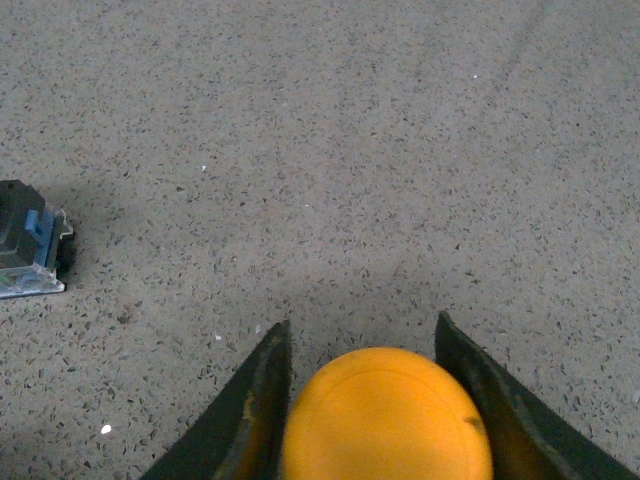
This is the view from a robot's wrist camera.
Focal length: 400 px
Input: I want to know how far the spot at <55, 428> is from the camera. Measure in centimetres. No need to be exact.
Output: Around 13 cm.
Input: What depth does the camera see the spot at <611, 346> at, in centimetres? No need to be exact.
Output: Depth: 16 cm.
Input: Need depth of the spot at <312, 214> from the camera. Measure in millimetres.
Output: That's 189 mm.
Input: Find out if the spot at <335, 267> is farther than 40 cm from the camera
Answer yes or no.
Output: no
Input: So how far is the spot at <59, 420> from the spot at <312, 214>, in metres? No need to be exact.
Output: Somewhere around 0.13 m.
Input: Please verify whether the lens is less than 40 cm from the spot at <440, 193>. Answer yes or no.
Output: yes
